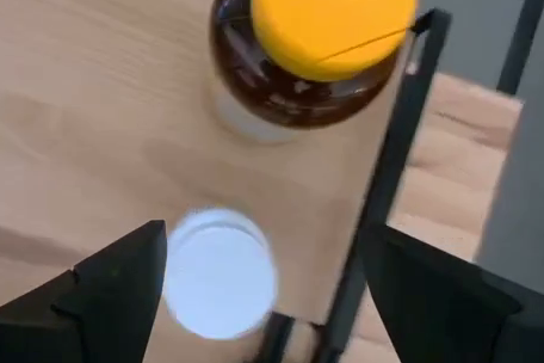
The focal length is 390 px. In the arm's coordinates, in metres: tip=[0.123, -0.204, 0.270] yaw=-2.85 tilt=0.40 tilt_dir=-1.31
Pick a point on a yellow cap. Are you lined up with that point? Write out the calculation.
Yellow cap: at (333, 11)
Going straight down, the gripper lands at: (244, 207)
Offset right in the image ~ 0.016 m
Offset up in the image ~ 0.059 m
Image right, in the arm's axes = (cos(yaw), sin(yaw)) = (cos(-2.85), sin(-2.85)) = (-0.958, -0.287)
Image up, in the arm's axes = (-sin(yaw), cos(yaw)) = (0.287, -0.958)
Move = offset right * image right + offset up * image up = 0.016 * (-0.958, -0.287) + 0.059 * (0.287, -0.958) = (0.002, -0.061) m
Goal = tip + move = (0.123, -0.204) + (0.002, -0.061) = (0.125, -0.265) m
Distance to move = sqrt(0.002**2 + (-0.061)**2) = 0.061 m
Lined up (within 0.02 m)? 0.061 >= 0.02, so no
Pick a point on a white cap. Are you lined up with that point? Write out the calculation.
White cap: at (218, 274)
Going straight down, the gripper lands at: (244, 207)
Offset right in the image ~ -0.015 m
Offset up in the image ~ -0.021 m
Image right, in the arm's axes = (cos(yaw), sin(yaw)) = (cos(-2.85), sin(-2.85)) = (-0.958, -0.287)
Image up, in the arm's axes = (-sin(yaw), cos(yaw)) = (0.287, -0.958)
Move = offset right * image right + offset up * image up = -0.015 * (-0.958, -0.287) + (-0.021) * (0.287, -0.958) = (0.008, 0.024) m
Goal = tip + move = (0.123, -0.204) + (0.008, 0.024) = (0.131, -0.180) m
Distance to move = sqrt(0.008**2 + 0.024**2) = 0.025 m
Lined up (within 0.02 m)? 0.025 >= 0.02, so no
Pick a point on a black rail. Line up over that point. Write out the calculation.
Black rail: at (383, 178)
Going straight down, the gripper lands at: (244, 207)
Offset right in the image ~ 0.075 m
Offset up in the image ~ 0.018 m
Image right, in the arm's axes = (cos(yaw), sin(yaw)) = (cos(-2.85), sin(-2.85)) = (-0.958, -0.287)
Image up, in the arm's axes = (-sin(yaw), cos(yaw)) = (0.287, -0.958)
Move = offset right * image right + offset up * image up = 0.075 * (-0.958, -0.287) + 0.018 * (0.287, -0.958) = (-0.067, -0.039) m
Goal = tip + move = (0.123, -0.204) + (-0.067, -0.039) = (0.056, -0.243) m
Distance to move = sqrt((-0.067)**2 + (-0.039)**2) = 0.078 m
Already lined up (within 0.02 m)? 0.078 >= 0.02, so no
